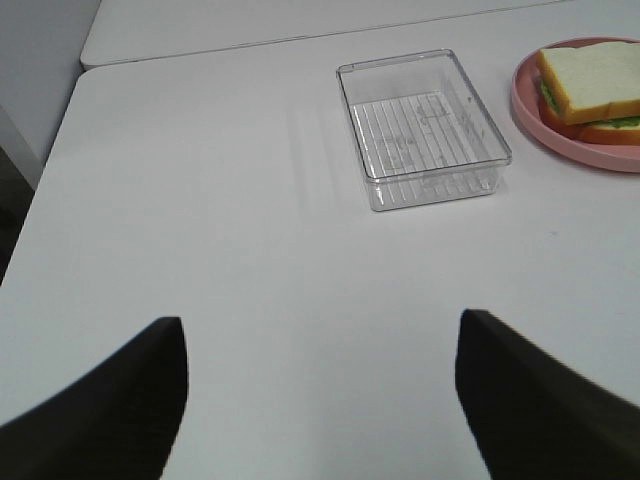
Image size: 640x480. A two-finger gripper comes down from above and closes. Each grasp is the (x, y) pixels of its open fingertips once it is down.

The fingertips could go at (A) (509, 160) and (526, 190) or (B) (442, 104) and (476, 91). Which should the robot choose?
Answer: B

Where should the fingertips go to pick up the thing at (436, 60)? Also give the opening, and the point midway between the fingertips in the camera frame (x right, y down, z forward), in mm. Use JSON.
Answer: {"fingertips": [[446, 122], [493, 114]], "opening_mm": 50, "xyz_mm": [159, -105, 521]}

